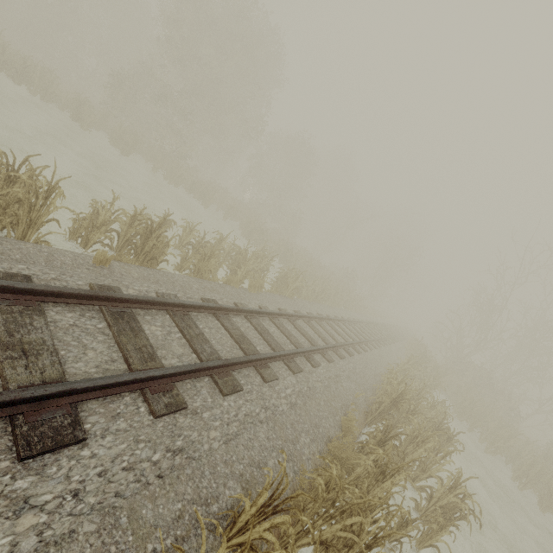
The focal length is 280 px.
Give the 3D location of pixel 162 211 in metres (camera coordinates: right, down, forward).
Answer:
(-6.00, -3.45, 14.61)

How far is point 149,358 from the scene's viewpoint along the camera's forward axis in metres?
3.87

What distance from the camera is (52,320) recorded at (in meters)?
3.44

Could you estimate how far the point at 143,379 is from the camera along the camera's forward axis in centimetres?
335

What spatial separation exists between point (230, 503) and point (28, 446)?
6.95ft

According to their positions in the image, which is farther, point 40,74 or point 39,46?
point 39,46

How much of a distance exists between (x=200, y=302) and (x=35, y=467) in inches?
148

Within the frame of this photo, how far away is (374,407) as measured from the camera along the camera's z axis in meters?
8.80

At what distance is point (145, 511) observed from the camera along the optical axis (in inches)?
101

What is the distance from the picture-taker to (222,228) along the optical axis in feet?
66.6

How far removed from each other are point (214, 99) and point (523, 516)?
29.6m

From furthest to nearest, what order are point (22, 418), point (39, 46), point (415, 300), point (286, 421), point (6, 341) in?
point (415, 300) → point (39, 46) → point (286, 421) → point (6, 341) → point (22, 418)

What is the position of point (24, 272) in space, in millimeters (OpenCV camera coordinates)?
(-3453, -53, 3791)

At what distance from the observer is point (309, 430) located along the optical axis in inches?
206

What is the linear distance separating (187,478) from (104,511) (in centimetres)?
86

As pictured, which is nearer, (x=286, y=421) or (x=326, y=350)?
(x=286, y=421)

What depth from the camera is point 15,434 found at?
2268 millimetres

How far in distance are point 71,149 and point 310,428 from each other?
630 inches

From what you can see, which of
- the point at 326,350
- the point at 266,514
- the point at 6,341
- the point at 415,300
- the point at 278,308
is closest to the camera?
the point at 266,514

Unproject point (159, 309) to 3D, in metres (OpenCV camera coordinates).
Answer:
(-2.11, 0.60, 4.99)

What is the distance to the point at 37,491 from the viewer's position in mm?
2129

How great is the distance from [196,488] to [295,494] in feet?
3.99

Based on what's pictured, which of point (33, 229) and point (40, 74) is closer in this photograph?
point (33, 229)
